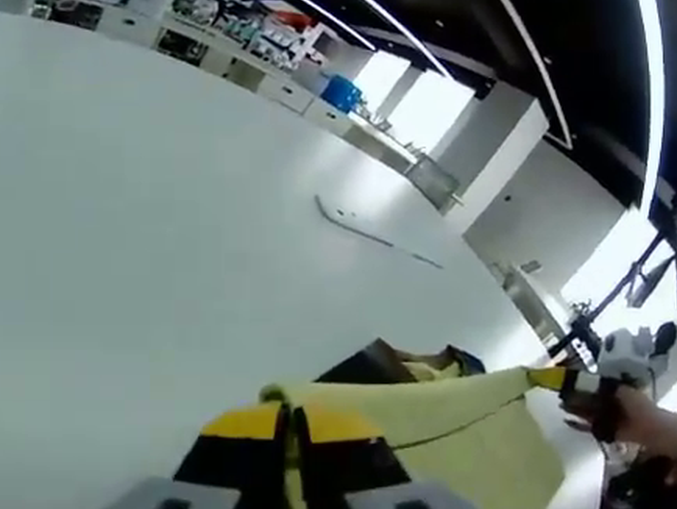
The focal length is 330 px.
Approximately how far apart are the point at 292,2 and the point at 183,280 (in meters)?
7.142

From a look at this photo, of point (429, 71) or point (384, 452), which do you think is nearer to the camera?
point (384, 452)

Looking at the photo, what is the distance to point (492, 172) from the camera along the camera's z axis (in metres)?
4.266

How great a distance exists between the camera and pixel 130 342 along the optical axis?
0.127m

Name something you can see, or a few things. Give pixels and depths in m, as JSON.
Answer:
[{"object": "dark collar", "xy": [376, 363], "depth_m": 0.222}, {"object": "white table", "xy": [56, 259], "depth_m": 0.125}, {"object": "pale yellow garment", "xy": [478, 423], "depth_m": 0.241}]

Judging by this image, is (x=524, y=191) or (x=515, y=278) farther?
(x=524, y=191)

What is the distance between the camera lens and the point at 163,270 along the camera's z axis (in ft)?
0.569

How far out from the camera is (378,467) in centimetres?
7.3

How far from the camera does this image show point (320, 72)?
2.630 meters

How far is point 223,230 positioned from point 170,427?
0.163m

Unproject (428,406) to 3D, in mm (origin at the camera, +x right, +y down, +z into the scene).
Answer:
(62, 98, 195)

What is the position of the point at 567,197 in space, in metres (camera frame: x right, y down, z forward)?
(3.673, -0.912, 4.245)

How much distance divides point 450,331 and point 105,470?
37.7 centimetres

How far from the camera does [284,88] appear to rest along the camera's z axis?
2.096 metres

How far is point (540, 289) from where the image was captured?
2.598m

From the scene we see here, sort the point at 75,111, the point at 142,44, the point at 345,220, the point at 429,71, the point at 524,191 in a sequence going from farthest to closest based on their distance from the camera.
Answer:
the point at 429,71, the point at 524,191, the point at 142,44, the point at 345,220, the point at 75,111

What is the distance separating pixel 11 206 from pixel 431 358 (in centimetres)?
35.2

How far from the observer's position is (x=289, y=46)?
17.124 ft
